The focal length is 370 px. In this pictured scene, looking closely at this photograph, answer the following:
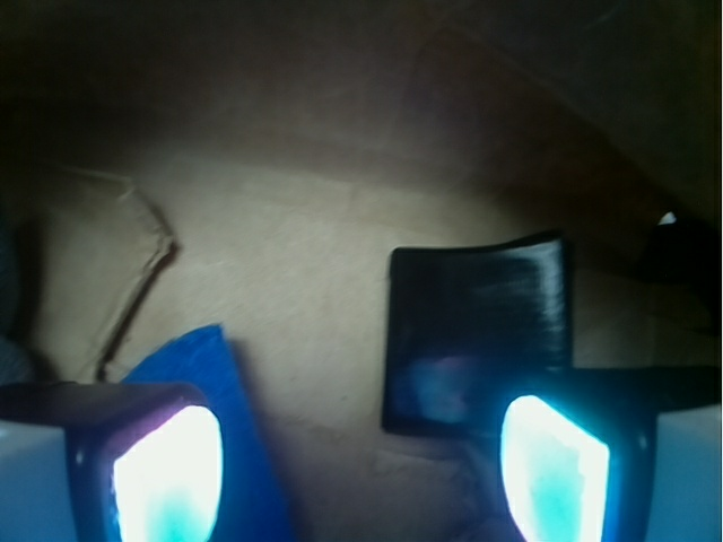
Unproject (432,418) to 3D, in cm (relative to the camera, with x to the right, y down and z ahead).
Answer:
(2.0, 3.2, 8.3)

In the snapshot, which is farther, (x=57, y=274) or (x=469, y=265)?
(x=57, y=274)

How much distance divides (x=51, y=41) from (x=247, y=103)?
0.176ft

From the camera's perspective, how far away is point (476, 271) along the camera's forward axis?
81 mm

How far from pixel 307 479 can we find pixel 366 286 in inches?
2.21

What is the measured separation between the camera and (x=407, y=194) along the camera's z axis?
0.368 feet

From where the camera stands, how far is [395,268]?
9.0cm

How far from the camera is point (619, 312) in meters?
0.10

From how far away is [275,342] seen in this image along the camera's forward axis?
106mm

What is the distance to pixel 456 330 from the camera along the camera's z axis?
0.268 ft

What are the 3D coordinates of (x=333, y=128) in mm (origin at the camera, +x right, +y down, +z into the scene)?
(-3, -43, 106)

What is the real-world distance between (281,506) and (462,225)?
89mm

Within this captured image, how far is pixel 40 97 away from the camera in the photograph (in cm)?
10.2

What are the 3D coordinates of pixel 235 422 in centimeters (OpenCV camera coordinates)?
(-2.5, 3.3, 8.4)

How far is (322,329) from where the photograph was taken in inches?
4.24

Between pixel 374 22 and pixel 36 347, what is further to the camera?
pixel 36 347

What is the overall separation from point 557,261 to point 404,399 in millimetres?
45

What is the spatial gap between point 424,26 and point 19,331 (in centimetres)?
13.4

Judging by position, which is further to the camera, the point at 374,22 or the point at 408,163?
the point at 408,163

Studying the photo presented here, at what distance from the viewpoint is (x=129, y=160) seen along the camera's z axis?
0.11 m

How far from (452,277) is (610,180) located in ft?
0.20
